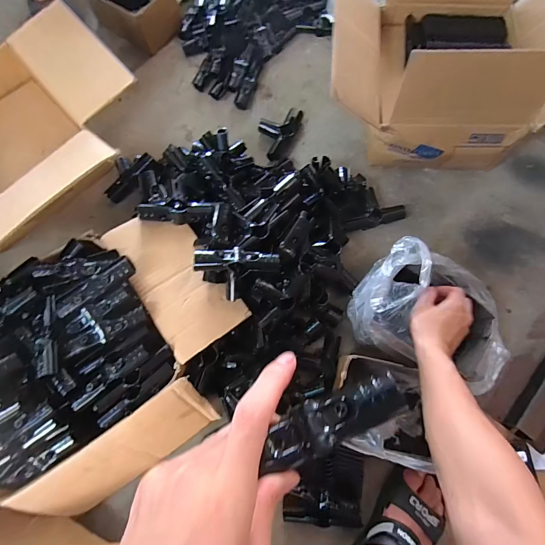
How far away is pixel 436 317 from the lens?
513 millimetres

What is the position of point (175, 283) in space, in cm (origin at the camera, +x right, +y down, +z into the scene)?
(-16.2, 1.8, 56.7)

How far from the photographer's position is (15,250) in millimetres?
726

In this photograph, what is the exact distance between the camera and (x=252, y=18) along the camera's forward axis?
0.811 metres

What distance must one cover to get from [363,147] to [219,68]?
0.391m

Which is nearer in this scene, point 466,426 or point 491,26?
point 466,426

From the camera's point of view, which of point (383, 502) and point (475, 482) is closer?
point (475, 482)

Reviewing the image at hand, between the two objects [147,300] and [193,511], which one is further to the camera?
[147,300]

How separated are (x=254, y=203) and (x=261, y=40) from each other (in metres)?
0.496

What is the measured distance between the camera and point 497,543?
11.77 inches

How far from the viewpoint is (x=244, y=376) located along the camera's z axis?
584mm

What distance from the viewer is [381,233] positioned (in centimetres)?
72.2

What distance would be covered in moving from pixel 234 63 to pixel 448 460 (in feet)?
2.868

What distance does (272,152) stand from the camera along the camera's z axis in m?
0.768

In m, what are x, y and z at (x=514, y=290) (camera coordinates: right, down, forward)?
(0.503, 0.037, 0.705)

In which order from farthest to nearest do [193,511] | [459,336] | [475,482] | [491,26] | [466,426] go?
[491,26] → [459,336] → [466,426] → [475,482] → [193,511]

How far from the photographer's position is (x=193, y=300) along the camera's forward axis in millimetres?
553

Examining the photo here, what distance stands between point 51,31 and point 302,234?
0.658 meters

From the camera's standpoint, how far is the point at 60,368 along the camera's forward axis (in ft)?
1.640

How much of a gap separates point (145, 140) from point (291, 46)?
459 millimetres

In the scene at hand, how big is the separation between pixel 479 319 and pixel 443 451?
30.6cm

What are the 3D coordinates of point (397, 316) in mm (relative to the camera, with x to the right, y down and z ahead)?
(205, 73, 556)

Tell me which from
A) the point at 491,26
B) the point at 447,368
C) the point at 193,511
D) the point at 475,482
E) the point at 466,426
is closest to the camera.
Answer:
the point at 193,511
